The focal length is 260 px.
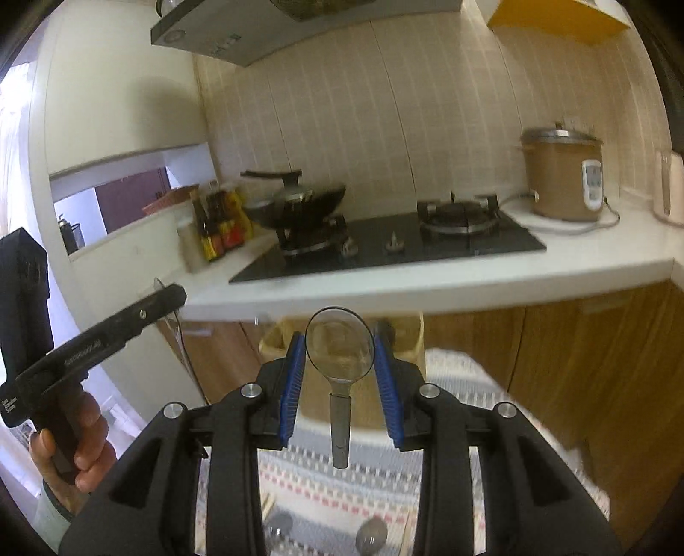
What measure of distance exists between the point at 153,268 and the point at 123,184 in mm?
1030

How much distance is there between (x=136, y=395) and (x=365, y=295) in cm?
76.5

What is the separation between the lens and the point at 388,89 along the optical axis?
0.726m

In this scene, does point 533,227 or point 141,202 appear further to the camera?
point 141,202

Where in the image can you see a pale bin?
[278,342]

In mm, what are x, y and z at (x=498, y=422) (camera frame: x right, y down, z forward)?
(49, 45, 62)

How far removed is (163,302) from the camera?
15.0 centimetres

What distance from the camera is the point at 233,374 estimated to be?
26.92 inches

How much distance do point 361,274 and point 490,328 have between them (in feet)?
0.857

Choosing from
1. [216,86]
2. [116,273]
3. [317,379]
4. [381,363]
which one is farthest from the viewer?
[216,86]

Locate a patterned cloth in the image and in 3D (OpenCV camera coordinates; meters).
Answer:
(385,471), at (0.053, 0.226, 0.245)

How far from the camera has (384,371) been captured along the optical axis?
94 millimetres

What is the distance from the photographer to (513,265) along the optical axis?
14.77 inches

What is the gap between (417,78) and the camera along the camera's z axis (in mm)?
678

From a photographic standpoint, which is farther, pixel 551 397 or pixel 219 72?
pixel 219 72

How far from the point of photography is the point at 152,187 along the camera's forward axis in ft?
3.745

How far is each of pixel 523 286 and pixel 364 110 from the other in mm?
772

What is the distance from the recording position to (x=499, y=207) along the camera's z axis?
669 mm

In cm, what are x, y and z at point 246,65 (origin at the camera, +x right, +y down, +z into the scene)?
(-38.5, -86.8, 75.9)
